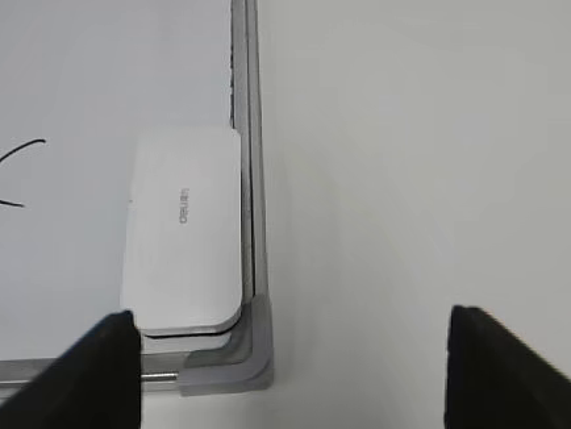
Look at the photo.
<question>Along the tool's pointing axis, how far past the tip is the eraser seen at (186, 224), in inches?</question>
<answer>8.3 in forward.</answer>
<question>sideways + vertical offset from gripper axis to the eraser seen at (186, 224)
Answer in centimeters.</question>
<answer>Shift 5.2 cm to the left and 7.1 cm down.</answer>
